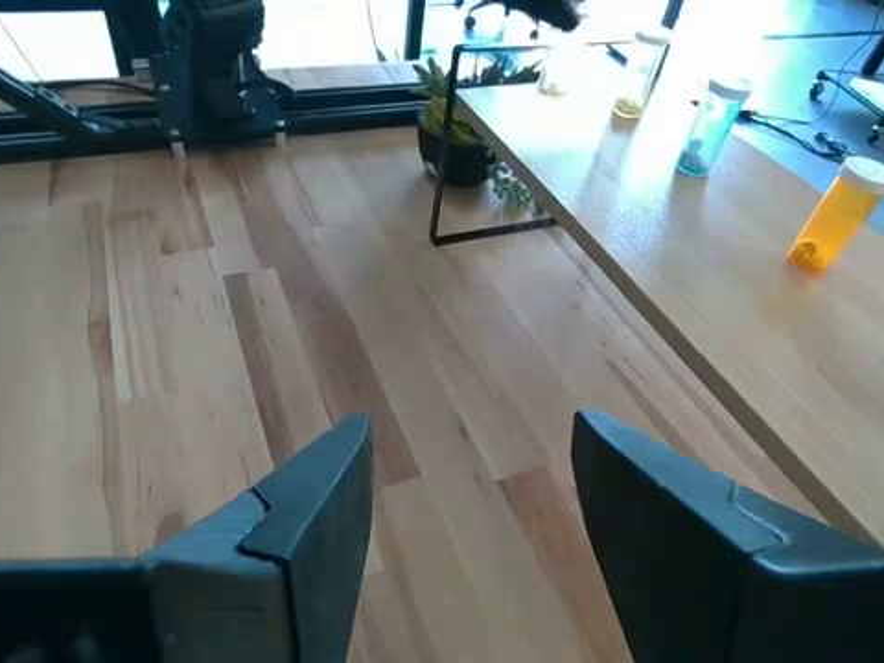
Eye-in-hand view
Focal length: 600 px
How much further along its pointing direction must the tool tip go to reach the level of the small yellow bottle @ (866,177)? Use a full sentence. The along-axis distance from the fingertips to the small yellow bottle @ (866,177) works out to 8.3 in.
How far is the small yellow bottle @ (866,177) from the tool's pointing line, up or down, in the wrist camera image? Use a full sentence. Looking through the wrist camera, the vertical separation between the gripper's forward line and the small yellow bottle @ (866,177) is 0.9 in up.
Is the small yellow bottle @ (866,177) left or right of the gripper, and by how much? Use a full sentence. The side offset from the fingertips to the small yellow bottle @ (866,177) works out to 8.3 in to the right.
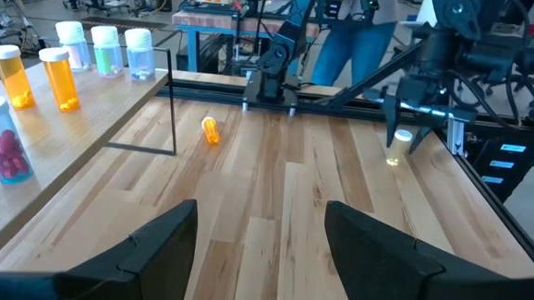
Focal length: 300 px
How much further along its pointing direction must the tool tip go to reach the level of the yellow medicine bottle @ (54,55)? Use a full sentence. The along-axis distance from the fingertips to the yellow medicine bottle @ (54,55) works out to 8.7 in.
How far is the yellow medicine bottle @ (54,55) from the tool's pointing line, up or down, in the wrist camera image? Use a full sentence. Looking through the wrist camera, the vertical separation between the gripper's forward line and the yellow medicine bottle @ (54,55) is 2.2 in up.
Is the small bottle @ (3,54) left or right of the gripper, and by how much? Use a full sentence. The side offset from the fingertips to the small bottle @ (3,54) works out to 9.8 in to the left.
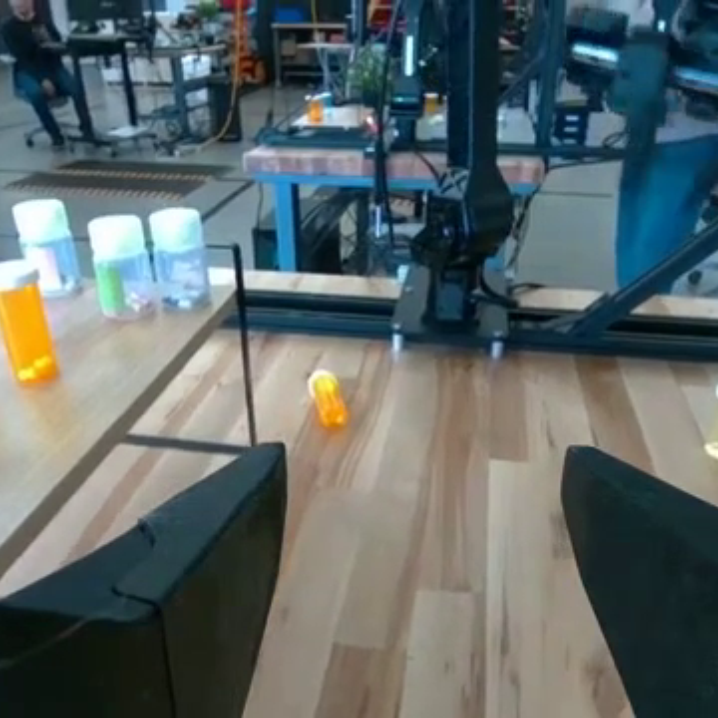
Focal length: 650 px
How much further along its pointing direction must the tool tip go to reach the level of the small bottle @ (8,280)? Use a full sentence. The along-axis distance from the fingertips to the small bottle @ (8,280) works out to 8.8 in.
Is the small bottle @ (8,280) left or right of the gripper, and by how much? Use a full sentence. The side offset from the fingertips to the small bottle @ (8,280) works out to 7.9 in to the left.
